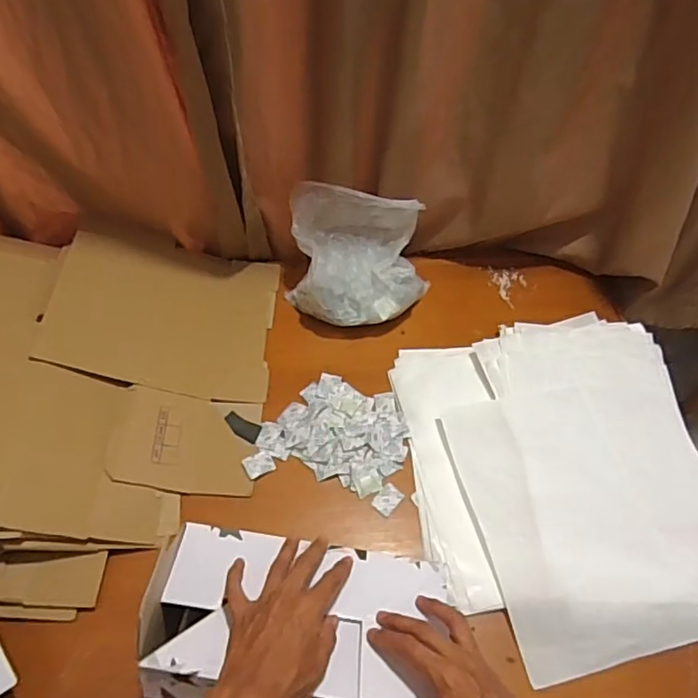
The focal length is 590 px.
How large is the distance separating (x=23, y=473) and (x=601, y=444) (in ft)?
2.409

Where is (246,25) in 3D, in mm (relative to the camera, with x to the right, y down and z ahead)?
(-116, -366, 663)

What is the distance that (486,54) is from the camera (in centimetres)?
71.1

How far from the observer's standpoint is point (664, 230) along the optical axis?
2.644 feet

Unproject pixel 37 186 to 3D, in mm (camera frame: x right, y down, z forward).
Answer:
(-451, -235, 848)

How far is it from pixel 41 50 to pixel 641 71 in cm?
71.0

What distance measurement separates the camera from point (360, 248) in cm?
90.5

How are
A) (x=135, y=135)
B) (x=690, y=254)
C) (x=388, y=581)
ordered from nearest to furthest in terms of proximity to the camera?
(x=388, y=581), (x=135, y=135), (x=690, y=254)

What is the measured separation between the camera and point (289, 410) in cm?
83.1

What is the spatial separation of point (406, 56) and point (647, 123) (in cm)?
32.0

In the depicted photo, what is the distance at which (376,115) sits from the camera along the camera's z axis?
2.511ft

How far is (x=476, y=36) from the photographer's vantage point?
0.697 metres

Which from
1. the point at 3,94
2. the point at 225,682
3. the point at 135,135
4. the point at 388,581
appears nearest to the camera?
the point at 225,682

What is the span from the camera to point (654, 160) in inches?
29.84

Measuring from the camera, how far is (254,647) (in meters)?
0.487

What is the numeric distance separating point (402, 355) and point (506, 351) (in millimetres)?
154

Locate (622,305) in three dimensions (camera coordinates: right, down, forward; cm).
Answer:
(46.4, -7.4, 99.4)

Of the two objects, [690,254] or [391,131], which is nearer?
[391,131]

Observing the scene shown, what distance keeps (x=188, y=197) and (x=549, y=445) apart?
627 millimetres

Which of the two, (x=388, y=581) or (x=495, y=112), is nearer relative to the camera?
(x=388, y=581)

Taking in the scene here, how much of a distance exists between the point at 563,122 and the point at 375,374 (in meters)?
0.428

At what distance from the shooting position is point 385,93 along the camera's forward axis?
73.4 centimetres
